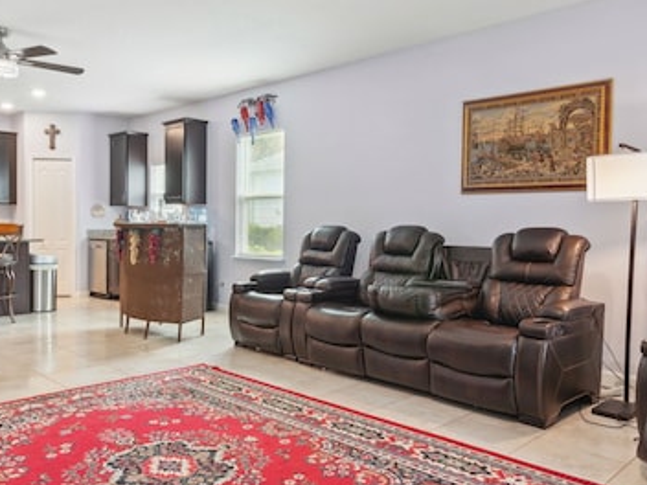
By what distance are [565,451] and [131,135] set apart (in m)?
7.39

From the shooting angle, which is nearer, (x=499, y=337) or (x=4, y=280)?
(x=499, y=337)

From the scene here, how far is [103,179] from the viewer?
9.05 meters

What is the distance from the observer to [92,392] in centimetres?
391

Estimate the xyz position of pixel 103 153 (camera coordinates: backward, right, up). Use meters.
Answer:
(-9.02, -3.31, 1.36)

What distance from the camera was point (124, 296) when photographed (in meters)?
5.89

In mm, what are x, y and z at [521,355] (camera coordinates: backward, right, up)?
(-3206, 1103, -628)

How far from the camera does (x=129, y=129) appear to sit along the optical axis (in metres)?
9.08

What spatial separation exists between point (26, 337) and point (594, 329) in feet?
16.4

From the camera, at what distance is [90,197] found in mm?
8958

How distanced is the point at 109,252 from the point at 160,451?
6.03m

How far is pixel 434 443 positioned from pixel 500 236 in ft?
5.66

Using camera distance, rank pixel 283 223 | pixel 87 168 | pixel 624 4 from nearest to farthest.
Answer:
pixel 624 4
pixel 283 223
pixel 87 168

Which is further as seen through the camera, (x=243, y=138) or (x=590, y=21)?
(x=243, y=138)

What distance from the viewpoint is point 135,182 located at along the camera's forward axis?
862 cm

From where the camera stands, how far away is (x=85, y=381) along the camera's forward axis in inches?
165

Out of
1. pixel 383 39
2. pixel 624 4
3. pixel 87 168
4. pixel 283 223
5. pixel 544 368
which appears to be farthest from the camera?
pixel 87 168

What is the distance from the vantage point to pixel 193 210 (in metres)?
7.61

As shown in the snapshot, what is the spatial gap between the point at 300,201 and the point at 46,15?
111 inches

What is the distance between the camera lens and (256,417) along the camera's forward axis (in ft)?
11.1

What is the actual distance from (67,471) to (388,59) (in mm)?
4137

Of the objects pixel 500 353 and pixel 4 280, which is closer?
pixel 500 353

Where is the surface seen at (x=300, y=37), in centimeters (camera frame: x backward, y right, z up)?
(-489, -19, 172)
